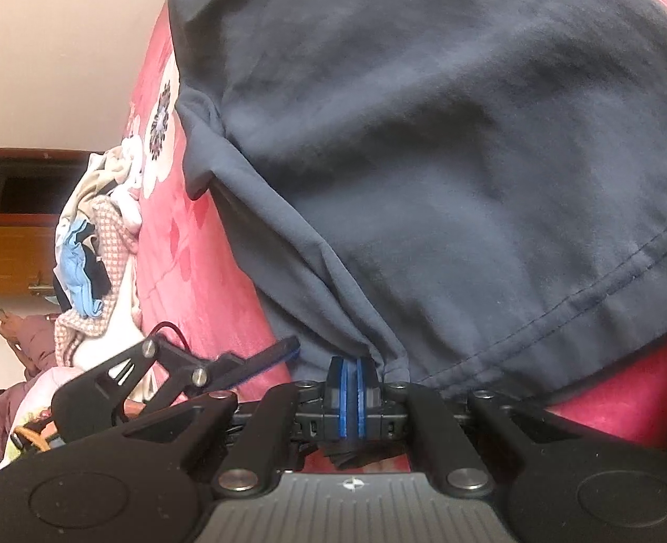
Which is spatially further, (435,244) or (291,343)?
(291,343)

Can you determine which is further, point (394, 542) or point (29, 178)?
point (29, 178)

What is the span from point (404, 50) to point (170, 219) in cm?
41.7

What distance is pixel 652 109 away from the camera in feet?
0.217

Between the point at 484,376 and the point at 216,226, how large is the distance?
0.841 ft

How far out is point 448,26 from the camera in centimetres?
10.9

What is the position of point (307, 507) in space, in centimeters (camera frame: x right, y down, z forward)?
(-0.4, 3.5, 5.0)

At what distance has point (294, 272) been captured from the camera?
175mm

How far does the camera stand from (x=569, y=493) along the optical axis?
4.6 centimetres

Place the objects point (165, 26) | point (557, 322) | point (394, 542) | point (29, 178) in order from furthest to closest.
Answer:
point (29, 178) → point (165, 26) → point (557, 322) → point (394, 542)

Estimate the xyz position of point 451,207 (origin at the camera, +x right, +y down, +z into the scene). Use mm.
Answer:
(36, -20, 117)

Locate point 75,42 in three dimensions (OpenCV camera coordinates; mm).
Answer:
(-1257, -1084, 1335)

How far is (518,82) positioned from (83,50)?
6.851 feet

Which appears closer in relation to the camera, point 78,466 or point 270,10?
point 78,466

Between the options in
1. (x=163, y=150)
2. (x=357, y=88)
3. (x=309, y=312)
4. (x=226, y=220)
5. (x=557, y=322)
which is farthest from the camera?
(x=163, y=150)

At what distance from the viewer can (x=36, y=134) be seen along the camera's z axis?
1703mm

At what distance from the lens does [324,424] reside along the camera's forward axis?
0.303 feet

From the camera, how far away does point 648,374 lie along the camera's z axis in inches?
2.90

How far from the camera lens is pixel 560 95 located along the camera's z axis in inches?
3.32

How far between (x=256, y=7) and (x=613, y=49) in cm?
21.9

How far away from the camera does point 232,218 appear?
20.9 centimetres

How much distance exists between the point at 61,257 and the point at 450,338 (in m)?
0.739

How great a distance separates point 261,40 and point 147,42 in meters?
1.847
